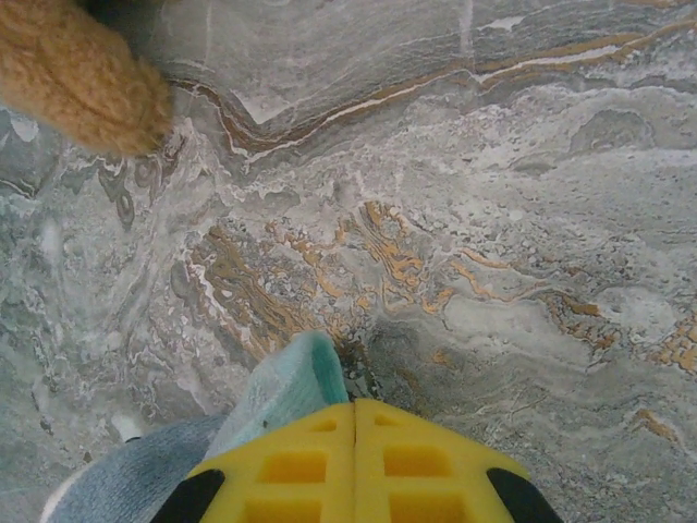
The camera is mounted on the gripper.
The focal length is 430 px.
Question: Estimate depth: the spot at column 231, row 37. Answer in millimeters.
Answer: 169 millimeters.

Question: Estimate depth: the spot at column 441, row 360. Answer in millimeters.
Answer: 125 millimeters.

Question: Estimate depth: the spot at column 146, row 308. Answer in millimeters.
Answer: 180 millimeters.

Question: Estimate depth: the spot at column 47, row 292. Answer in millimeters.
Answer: 211 millimeters.

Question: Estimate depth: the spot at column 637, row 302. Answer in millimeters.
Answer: 105 millimeters.

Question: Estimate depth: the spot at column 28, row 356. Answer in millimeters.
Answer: 214 millimeters.

